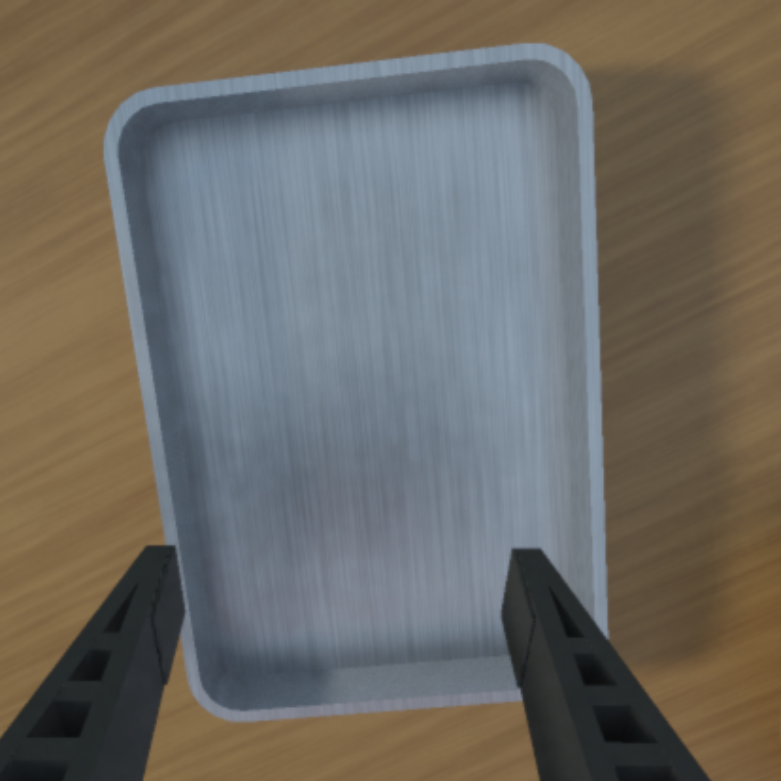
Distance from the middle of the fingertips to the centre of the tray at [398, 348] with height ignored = 2.2 centimeters
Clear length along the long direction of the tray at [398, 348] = 16.1 centimeters
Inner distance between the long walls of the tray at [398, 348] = 11.0 centimeters
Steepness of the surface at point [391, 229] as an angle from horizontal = 0 deg
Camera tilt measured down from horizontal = 82 deg
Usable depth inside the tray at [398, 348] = 2.0 centimeters
